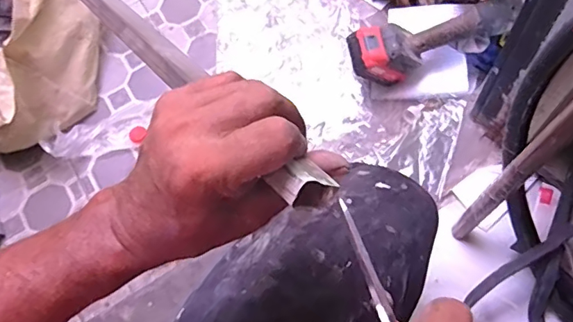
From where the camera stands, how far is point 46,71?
913mm

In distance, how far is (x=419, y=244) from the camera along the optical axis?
48.1 centimetres

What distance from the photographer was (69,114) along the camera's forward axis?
0.95m

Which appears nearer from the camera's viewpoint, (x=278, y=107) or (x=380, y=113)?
(x=278, y=107)

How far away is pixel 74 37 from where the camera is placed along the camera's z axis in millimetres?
944

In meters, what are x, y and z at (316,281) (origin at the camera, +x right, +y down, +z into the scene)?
(0.028, 0.106, 0.444)

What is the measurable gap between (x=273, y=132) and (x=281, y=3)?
0.81 m

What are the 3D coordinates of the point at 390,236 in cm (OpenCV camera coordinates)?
(10.0, 7.2, 46.5)

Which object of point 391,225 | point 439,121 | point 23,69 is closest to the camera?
point 391,225

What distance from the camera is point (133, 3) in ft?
3.46

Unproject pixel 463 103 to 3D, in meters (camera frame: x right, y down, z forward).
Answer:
(0.300, -0.098, 0.801)

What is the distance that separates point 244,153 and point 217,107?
0.133 ft

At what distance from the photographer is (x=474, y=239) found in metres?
0.75

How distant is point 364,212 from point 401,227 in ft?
0.13

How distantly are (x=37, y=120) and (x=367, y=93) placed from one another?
1.902 feet

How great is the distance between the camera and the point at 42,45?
90.1cm

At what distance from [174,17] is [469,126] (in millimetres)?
624

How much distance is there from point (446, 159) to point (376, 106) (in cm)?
18.2

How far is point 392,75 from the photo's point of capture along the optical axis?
874 millimetres

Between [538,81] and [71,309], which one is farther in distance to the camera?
[538,81]

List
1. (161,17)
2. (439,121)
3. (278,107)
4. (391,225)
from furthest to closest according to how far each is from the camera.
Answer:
(161,17) → (439,121) → (391,225) → (278,107)

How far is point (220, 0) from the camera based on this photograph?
40.29 inches

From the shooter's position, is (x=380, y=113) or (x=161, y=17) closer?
(x=380, y=113)
